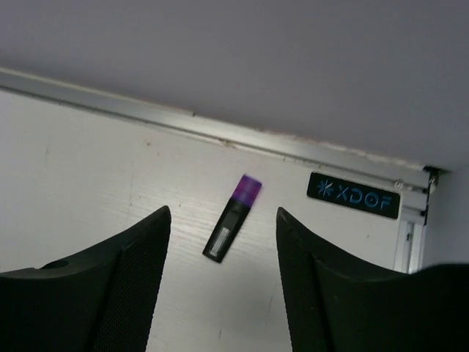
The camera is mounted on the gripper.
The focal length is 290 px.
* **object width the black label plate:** 3.2 cm
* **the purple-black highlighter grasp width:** 2.7 cm
